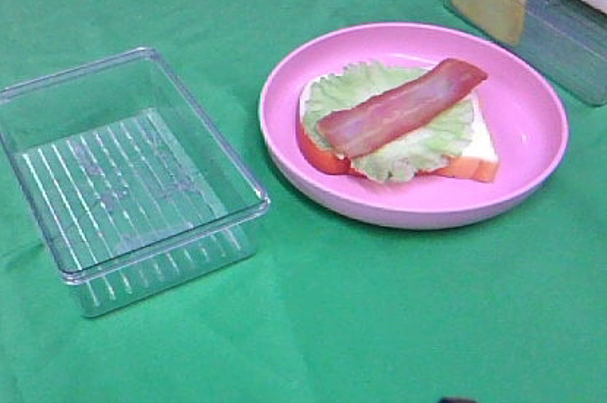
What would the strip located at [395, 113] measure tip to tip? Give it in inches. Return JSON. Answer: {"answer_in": 4.8}
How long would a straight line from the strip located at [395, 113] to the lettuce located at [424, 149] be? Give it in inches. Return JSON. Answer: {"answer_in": 1.4}
